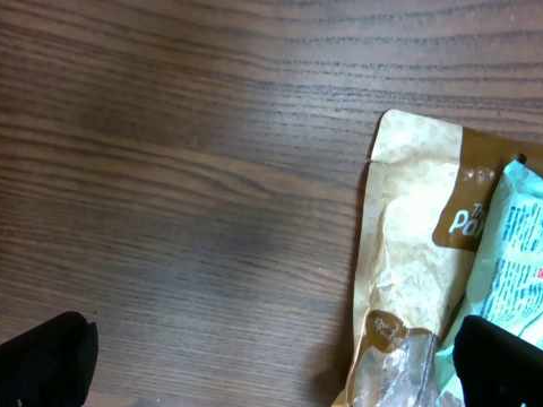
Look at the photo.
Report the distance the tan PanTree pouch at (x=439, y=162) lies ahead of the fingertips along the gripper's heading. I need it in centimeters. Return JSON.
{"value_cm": 10.8}
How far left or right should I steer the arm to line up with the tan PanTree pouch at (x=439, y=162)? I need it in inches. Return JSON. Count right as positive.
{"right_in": 3.5}
